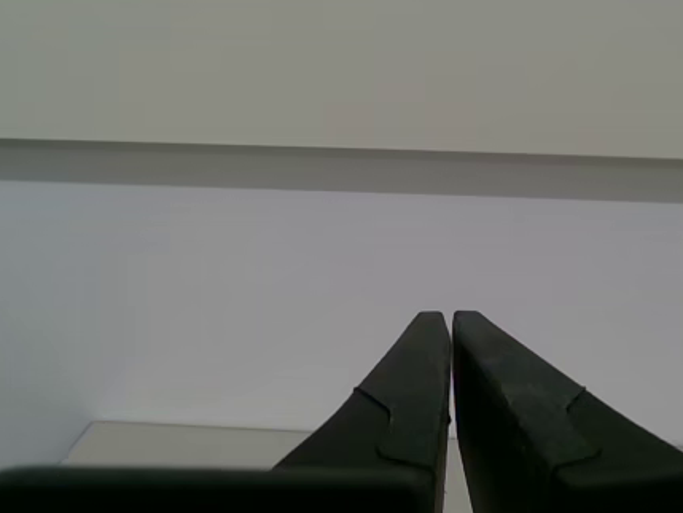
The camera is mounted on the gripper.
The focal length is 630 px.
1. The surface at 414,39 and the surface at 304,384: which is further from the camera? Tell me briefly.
Looks like the surface at 304,384.
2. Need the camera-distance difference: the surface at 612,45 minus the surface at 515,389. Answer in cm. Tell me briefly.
Looks like 36 cm.
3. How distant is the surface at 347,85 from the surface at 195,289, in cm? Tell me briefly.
About 24 cm apart.
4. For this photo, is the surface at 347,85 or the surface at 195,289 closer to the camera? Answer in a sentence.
That would be the surface at 347,85.
